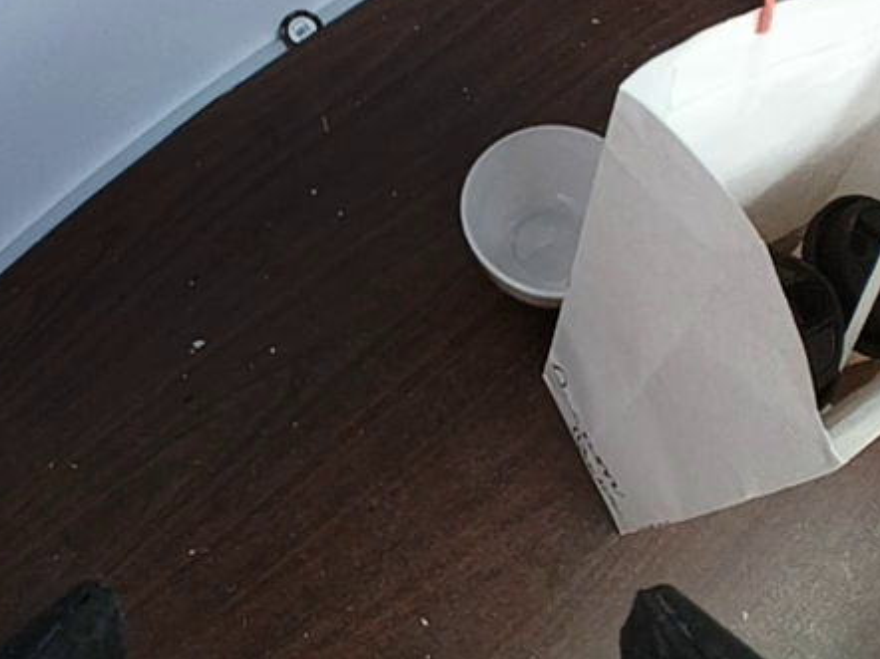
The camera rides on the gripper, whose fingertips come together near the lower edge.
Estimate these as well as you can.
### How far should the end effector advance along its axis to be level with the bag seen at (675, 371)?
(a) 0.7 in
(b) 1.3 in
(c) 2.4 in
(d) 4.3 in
d

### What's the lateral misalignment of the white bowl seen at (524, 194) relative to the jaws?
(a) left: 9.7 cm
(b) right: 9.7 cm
b

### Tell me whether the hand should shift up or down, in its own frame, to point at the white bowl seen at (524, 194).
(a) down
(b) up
a

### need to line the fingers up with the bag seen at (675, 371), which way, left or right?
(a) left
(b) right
b

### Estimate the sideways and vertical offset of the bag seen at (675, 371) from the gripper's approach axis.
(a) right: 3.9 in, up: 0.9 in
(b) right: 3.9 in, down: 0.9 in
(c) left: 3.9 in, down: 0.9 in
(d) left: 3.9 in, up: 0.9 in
b

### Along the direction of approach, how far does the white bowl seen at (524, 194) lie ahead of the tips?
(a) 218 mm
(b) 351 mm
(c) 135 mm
b

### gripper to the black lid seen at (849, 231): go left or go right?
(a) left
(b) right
b

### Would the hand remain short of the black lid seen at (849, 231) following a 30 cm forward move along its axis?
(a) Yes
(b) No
b

